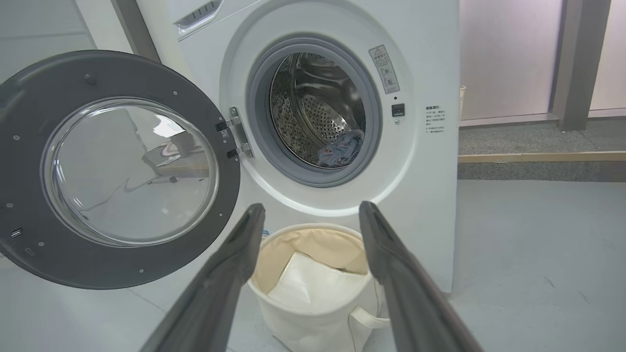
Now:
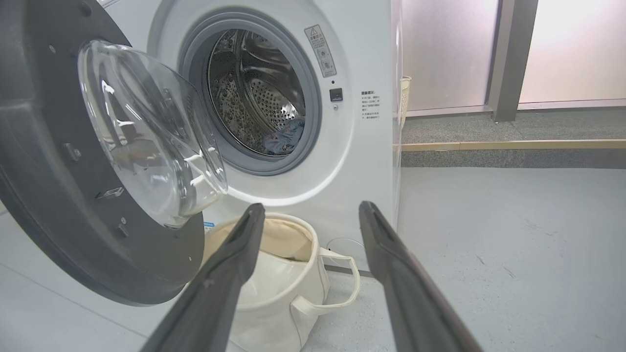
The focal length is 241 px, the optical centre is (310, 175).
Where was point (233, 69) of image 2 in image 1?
[288, 86]
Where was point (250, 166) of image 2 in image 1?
[306, 178]
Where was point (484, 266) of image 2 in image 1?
[555, 289]
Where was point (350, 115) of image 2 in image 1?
[412, 129]
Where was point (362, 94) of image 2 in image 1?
[426, 109]
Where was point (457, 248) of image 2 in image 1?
[522, 269]
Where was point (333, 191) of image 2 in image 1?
[391, 204]
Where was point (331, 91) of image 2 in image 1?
[393, 106]
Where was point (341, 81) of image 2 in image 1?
[403, 97]
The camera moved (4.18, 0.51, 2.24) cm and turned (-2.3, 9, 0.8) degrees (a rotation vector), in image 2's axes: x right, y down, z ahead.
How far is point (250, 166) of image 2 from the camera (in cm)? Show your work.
Match in image 1: (306, 178)
Lens distortion: small
Corrected for the turn = (306, 178) rotated by (2.3, -9, -0.8) degrees = (268, 169)
Parallax in x = 268 − 250 = 18 px
Pixels from centre = 268 − 310 = -42 px
Depth = (focal length × move right − pixels from centre × move ahead) ÷ parallax = (241 × 4.18 − (-42) × 2.24) ÷ 18 = (1007.38 − (-94.08)) ÷ 18 = 1101.46 ÷ 18 = 61.2 cm
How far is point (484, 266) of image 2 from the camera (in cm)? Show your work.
Match in image 1: (555, 289)
Lens distortion: too large to triangulate
Estimated depth ≈ 61.2 cm
